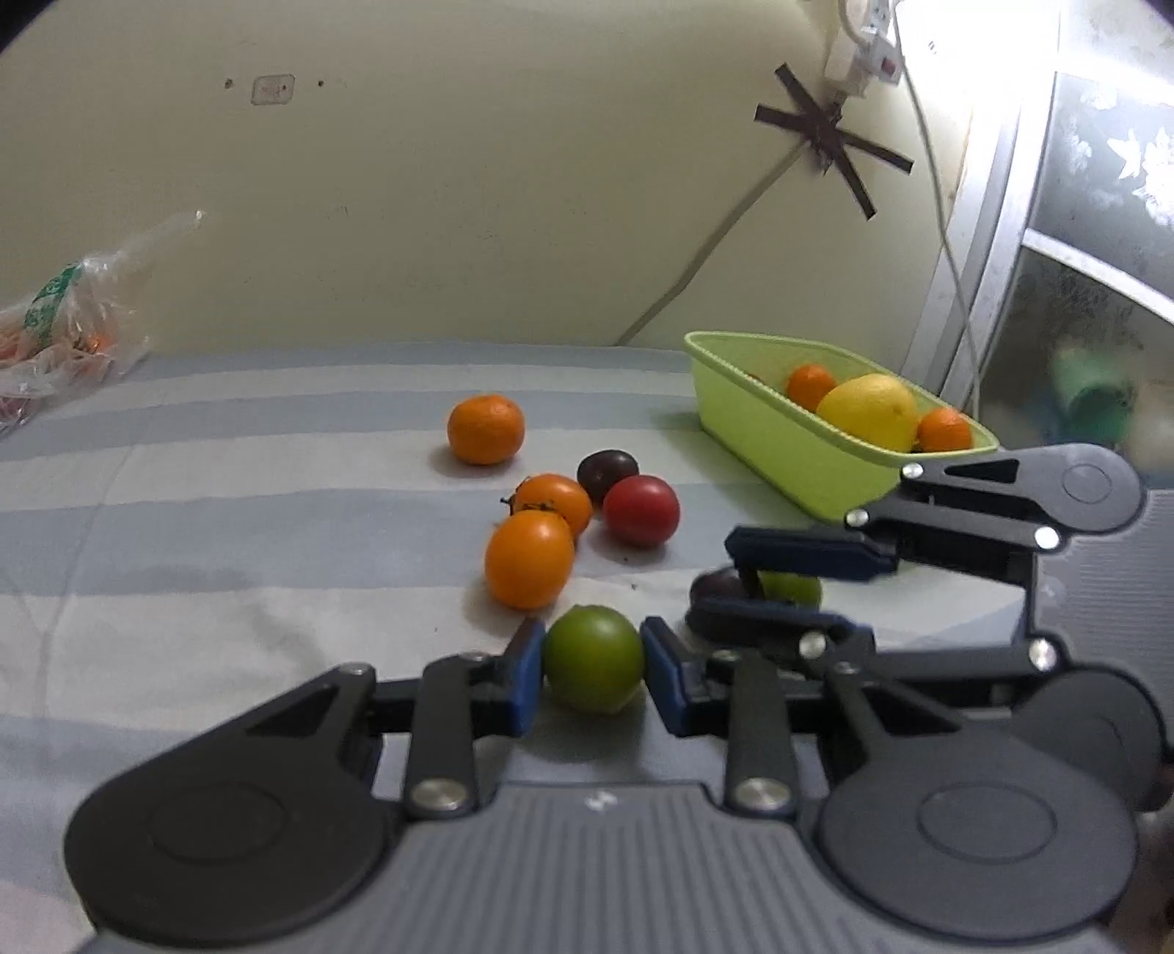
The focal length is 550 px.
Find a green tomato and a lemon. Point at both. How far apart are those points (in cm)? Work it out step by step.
Green tomato: pixel (594, 658), depth ≈ 13.7 cm
Lemon: pixel (869, 410), depth ≈ 28.0 cm
Gap in the image plane ≈ 17.9 cm
Depth gap = 28.0 - 13.7 = 14.3 cm
Total distance = √(gap in the image plane² + depth gap²) = √(17.9² + 14.3²) = 22.9 cm
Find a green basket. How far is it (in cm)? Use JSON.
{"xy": [771, 425], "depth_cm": 26.9}
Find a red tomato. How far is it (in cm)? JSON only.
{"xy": [640, 509], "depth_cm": 21.8}
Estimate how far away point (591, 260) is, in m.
0.445
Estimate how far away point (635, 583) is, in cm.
20.9
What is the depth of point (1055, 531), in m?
0.120
